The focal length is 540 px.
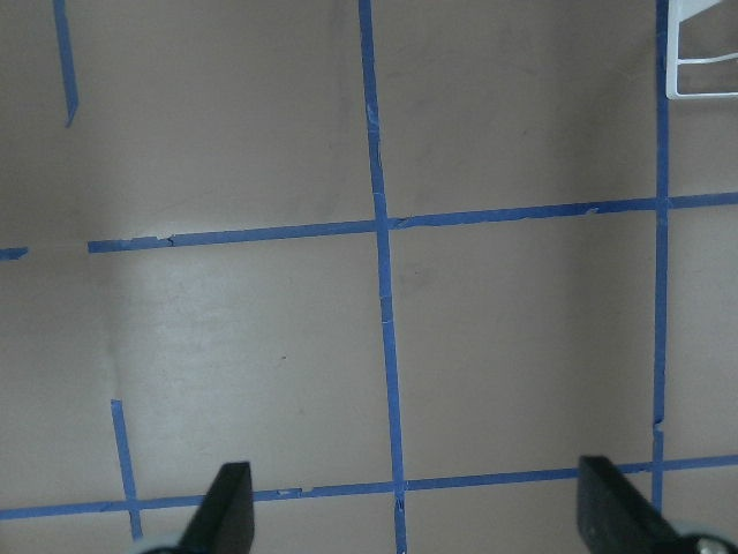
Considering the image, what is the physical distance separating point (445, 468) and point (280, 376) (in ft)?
0.567

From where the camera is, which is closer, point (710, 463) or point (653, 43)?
point (653, 43)

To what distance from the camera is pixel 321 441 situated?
1.601 feet

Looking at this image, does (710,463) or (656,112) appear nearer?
(656,112)

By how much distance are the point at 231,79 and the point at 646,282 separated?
0.389m

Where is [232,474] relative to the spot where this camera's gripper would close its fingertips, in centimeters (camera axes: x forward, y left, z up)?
(-2.4, 4.7, 0.7)

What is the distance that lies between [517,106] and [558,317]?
0.183 metres

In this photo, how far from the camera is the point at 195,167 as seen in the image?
0.446 metres

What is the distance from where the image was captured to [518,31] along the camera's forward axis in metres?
0.429

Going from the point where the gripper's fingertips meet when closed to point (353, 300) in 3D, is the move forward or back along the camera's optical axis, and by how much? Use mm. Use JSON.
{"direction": "forward", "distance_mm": 306}

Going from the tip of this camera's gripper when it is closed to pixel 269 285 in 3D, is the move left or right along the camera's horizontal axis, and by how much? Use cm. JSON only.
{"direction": "left", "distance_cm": 10.0}

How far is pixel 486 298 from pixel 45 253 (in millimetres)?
380

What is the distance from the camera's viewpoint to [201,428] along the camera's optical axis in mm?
485

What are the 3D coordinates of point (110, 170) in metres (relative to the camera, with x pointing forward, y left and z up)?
(0.446, 0.217, 0.089)

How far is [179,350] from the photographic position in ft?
1.550

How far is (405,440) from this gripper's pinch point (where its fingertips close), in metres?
0.341

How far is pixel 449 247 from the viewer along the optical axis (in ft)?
1.504

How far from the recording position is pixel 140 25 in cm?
42.7

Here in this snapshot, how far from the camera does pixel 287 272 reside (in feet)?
1.514

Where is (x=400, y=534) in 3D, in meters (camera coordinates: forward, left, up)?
(0.504, -0.028, -0.242)

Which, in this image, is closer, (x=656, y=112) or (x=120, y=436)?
(x=656, y=112)

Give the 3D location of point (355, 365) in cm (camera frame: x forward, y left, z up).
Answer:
(47.6, 1.4, -7.8)

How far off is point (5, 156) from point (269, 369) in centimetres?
28.3

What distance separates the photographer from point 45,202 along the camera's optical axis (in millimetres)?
450

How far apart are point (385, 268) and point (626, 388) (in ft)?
0.796
